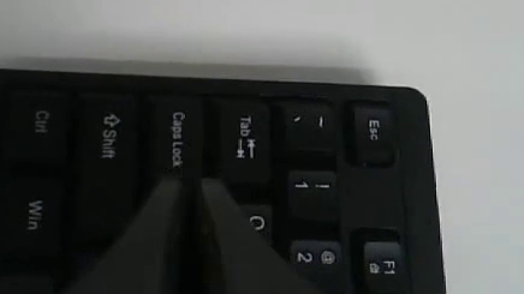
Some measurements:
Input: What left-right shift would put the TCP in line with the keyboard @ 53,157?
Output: left 3.6 centimeters
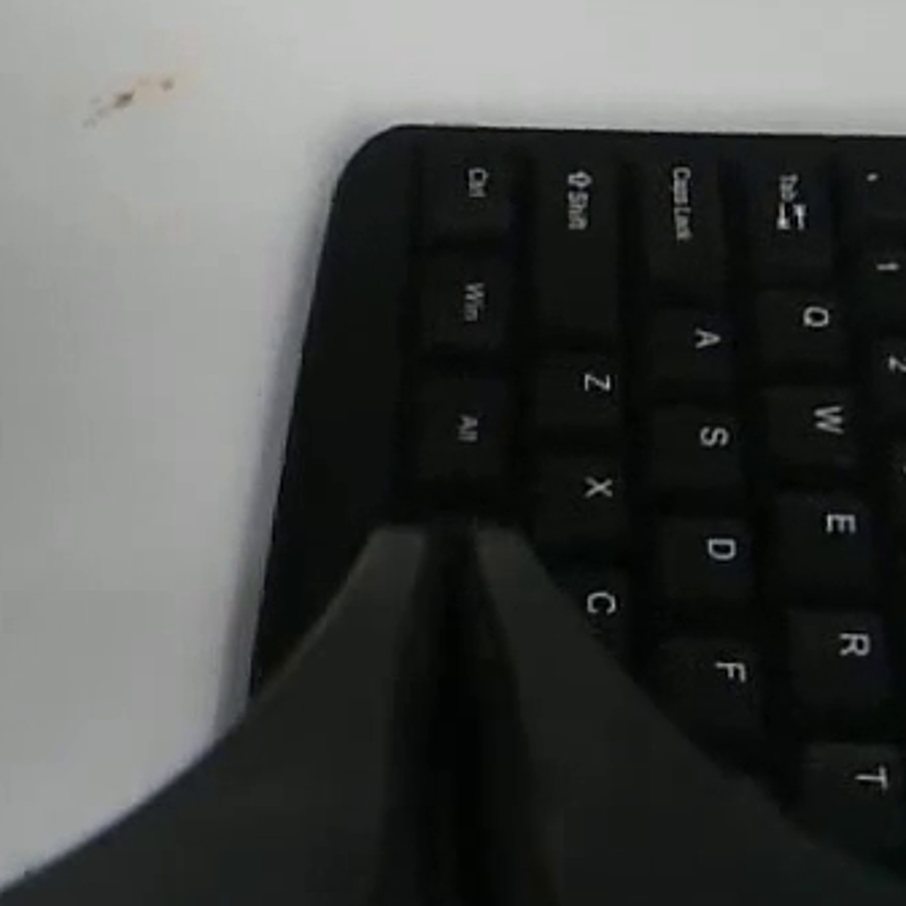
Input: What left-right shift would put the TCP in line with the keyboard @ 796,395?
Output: right 6.0 centimeters
